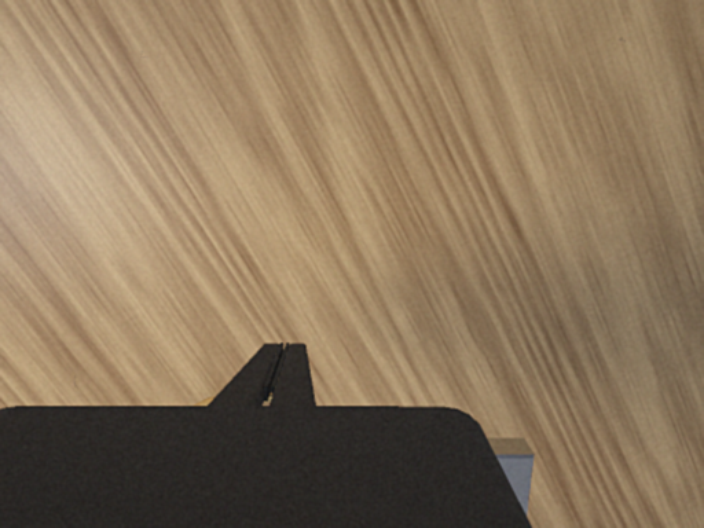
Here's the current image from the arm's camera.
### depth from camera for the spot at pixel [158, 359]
0.183 m

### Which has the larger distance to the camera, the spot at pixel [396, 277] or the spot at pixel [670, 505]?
the spot at pixel [670, 505]

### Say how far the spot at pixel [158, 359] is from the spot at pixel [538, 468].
0.182 m

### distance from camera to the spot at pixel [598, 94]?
0.158 m

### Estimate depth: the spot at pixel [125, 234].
0.169 m

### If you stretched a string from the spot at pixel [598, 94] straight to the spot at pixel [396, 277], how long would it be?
0.102 m

